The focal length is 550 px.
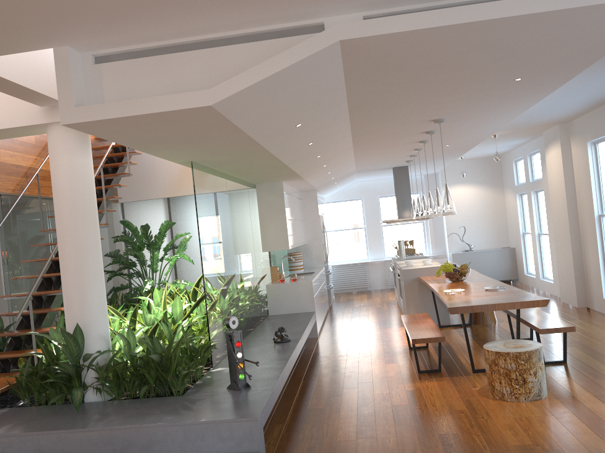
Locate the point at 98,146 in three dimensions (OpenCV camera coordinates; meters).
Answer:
(-3.06, -1.20, 8.25)

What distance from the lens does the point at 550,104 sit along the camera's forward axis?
21.0ft

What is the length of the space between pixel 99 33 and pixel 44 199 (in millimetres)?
4516

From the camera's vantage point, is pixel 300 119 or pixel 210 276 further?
pixel 210 276

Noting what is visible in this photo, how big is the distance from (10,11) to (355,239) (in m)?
10.7

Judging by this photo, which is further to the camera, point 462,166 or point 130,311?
point 462,166

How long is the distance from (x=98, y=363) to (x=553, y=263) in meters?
7.66

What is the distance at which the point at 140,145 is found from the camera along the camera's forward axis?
400cm

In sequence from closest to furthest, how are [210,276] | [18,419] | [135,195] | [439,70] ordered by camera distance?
[439,70] < [18,419] < [210,276] < [135,195]

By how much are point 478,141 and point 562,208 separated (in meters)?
1.80

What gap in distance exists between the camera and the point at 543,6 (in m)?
2.83

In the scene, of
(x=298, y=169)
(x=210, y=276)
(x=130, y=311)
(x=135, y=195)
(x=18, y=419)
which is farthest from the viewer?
(x=135, y=195)

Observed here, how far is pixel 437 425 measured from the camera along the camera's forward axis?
405cm

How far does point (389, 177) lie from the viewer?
12.4 m

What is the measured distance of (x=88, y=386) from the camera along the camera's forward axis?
4127mm

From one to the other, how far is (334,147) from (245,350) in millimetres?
2491

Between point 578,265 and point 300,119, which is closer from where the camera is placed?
point 300,119

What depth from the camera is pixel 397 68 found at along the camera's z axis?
11.8 ft

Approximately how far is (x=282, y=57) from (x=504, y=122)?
13.4 feet

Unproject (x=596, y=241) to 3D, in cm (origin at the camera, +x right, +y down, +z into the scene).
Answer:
(399, 21, 747)

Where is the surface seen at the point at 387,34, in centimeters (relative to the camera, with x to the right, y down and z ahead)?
(45, -102, 293)

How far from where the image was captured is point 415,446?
3.71 metres

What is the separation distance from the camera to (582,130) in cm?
752
